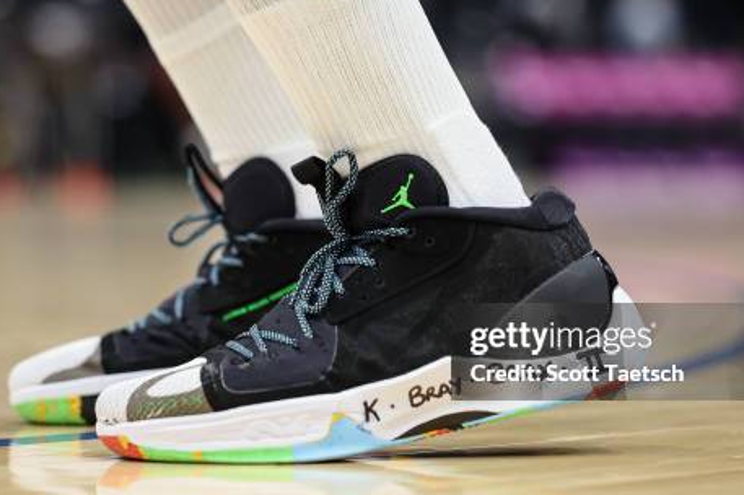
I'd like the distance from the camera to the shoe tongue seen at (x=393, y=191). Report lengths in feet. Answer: ~4.9 feet
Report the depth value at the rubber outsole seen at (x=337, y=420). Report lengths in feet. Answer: ~4.8 feet
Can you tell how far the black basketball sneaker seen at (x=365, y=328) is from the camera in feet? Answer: ~4.8 feet
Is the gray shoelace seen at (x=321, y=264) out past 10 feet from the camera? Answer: No
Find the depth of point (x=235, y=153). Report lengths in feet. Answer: ~5.8 feet
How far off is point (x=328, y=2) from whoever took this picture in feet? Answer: ~4.8 feet
